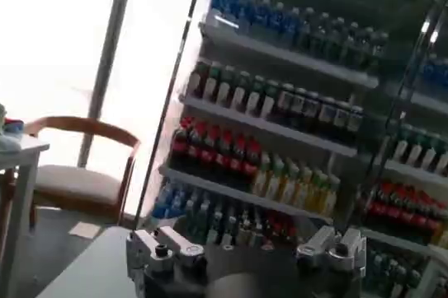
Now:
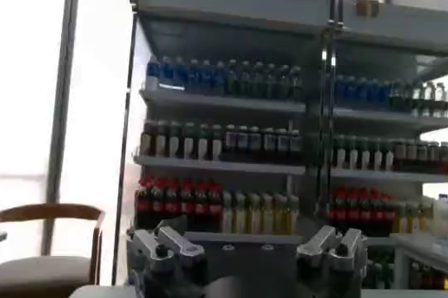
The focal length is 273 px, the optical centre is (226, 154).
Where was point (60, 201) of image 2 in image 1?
[101, 119]
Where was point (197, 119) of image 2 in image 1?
[254, 69]
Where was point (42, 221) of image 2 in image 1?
[82, 135]
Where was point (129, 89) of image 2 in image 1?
[189, 18]
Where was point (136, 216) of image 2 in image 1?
[170, 154]
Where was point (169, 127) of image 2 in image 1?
[222, 71]
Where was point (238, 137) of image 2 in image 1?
[294, 99]
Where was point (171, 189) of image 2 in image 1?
[209, 137]
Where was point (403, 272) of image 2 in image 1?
[428, 285]
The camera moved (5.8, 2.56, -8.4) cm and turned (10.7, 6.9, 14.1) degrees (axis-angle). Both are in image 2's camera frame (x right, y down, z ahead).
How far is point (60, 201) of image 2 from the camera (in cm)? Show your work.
In image 1: (101, 119)
Lens distortion: small
Without the rotation = (101, 119) rotated by (-10.7, -6.9, -14.1) degrees = (60, 207)
Parallax in y = 207 - 201 = 6 px, too small to triangulate
Estimated depth ≈ 186.3 cm
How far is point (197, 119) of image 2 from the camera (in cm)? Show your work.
In image 1: (254, 69)
Lens distortion: small
Without the rotation = (254, 69) rotated by (-10.7, -6.9, -14.1) degrees = (206, 122)
Parallax in x = 206 - 197 = 9 px, too small to triangulate
Estimated depth ≈ 171.2 cm
